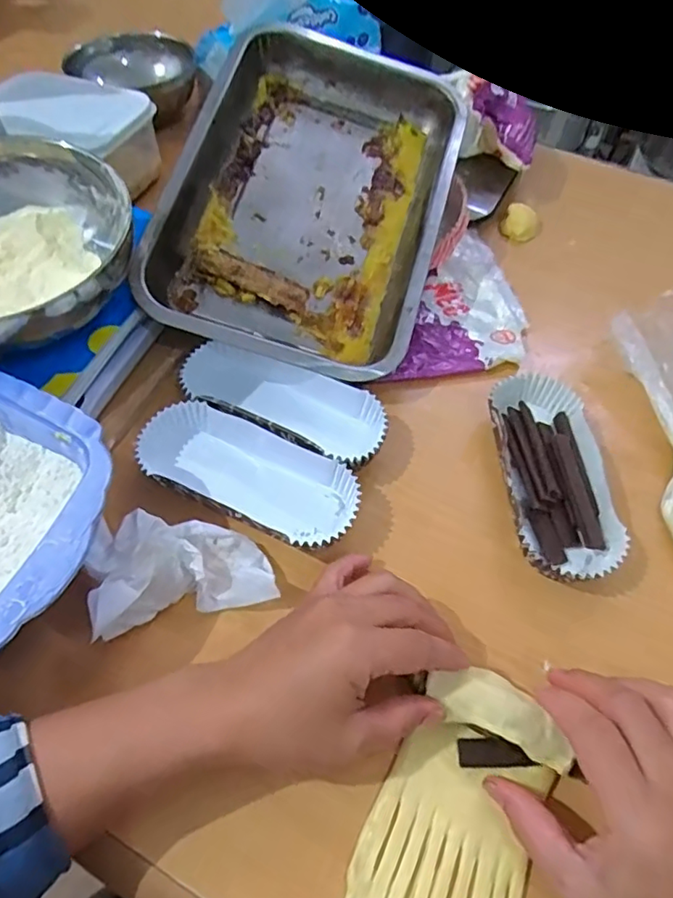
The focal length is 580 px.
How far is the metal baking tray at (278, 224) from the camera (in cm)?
47.0
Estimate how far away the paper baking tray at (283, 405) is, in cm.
41.1
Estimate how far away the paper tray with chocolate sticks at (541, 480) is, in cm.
39.2
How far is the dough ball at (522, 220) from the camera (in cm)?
54.3
